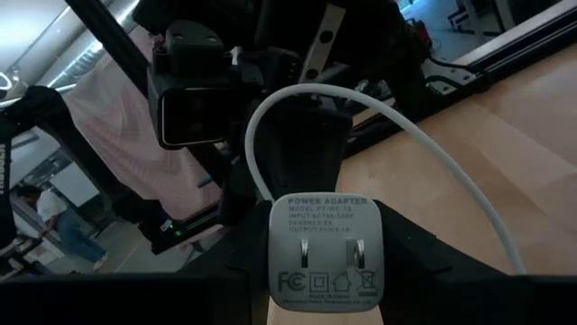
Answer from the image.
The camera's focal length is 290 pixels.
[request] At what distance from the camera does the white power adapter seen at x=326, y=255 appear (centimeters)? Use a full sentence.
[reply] The white power adapter seen at x=326, y=255 has a depth from the camera of 7.9 centimeters.
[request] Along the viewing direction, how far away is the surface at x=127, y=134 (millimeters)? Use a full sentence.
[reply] From where the picture was taken, the surface at x=127, y=134 is about 2251 millimeters away.
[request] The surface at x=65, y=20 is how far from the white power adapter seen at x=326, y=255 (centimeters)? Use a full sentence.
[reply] A straight line from the white power adapter seen at x=326, y=255 to the surface at x=65, y=20 would be 481.2 centimeters long.
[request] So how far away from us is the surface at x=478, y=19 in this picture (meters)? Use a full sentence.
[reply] The surface at x=478, y=19 sits 2.642 meters from the camera.
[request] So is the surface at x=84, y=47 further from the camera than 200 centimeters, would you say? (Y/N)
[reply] Y.
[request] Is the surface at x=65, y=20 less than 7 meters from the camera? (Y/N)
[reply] Y.
